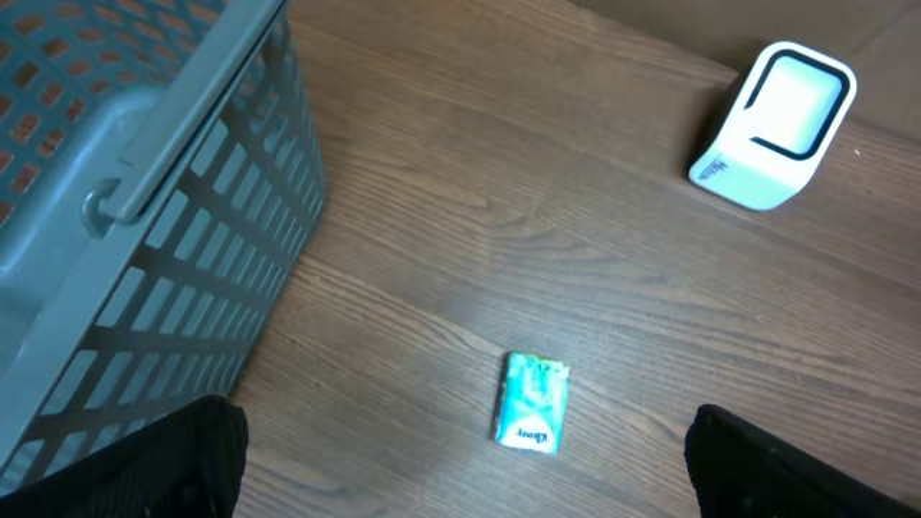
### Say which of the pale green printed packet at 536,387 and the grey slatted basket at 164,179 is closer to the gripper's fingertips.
The grey slatted basket

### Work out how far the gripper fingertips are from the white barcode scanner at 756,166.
Approximately 427 millimeters

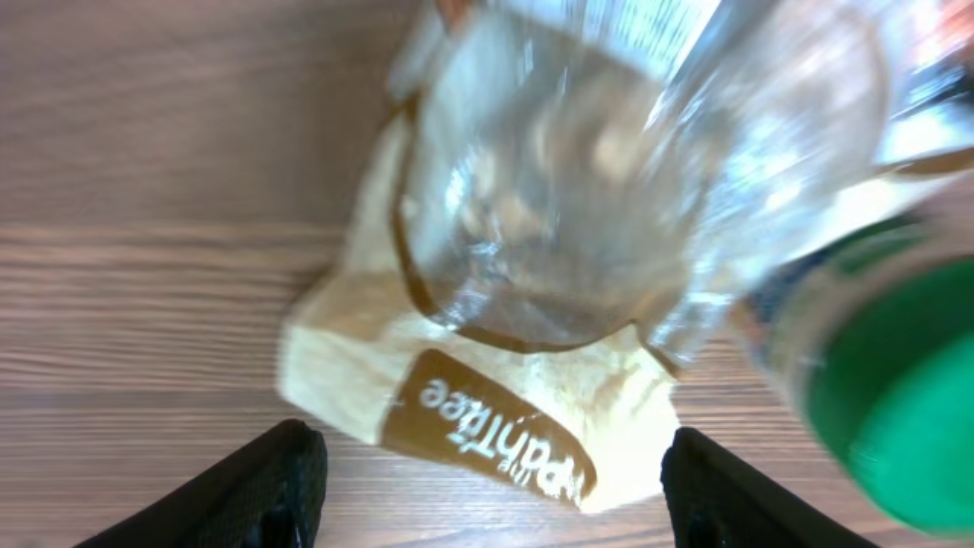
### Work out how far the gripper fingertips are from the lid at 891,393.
Approximately 85 millimeters

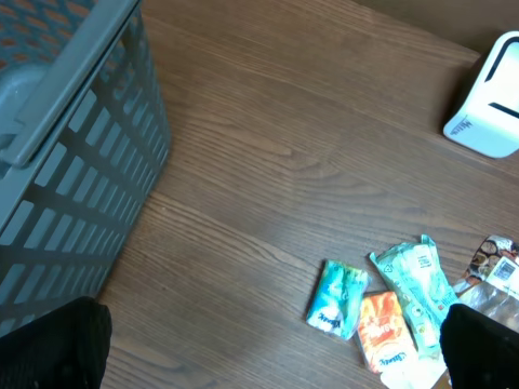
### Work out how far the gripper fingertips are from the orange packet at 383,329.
Approximately 329 millimeters

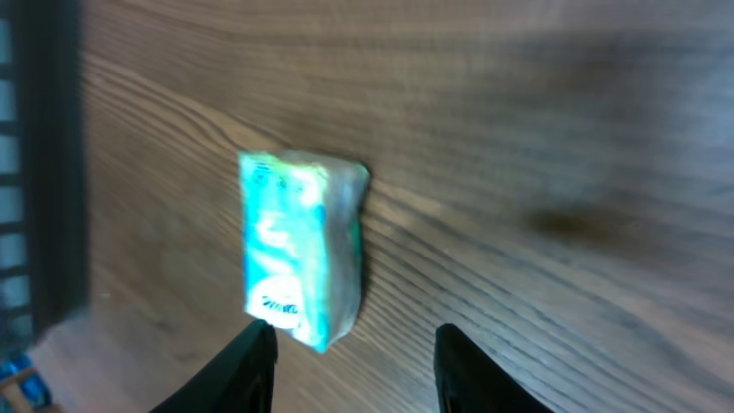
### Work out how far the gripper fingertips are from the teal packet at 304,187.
Approximately 61 millimeters

